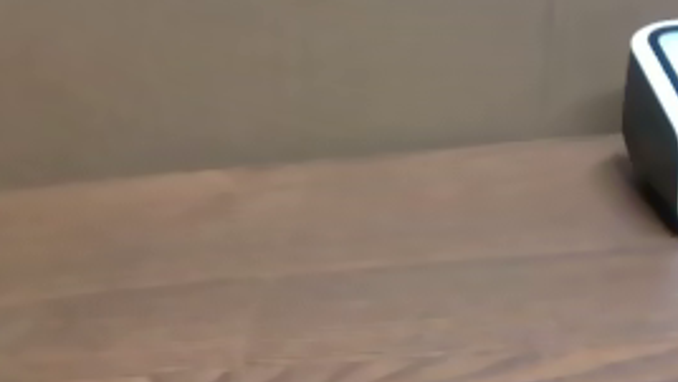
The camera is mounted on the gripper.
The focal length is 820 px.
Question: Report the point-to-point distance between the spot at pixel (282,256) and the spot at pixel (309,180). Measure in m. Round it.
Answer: 0.11 meters.

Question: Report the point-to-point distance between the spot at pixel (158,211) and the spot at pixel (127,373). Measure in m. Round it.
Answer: 0.19 meters.

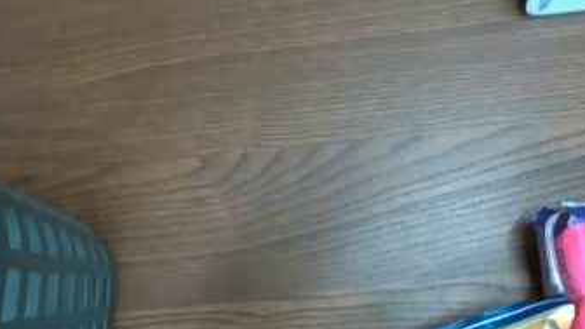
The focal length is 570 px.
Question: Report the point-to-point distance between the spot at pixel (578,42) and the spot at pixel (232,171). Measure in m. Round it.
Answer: 0.32 meters.

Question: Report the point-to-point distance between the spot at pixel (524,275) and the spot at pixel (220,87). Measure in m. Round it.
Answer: 0.30 meters.

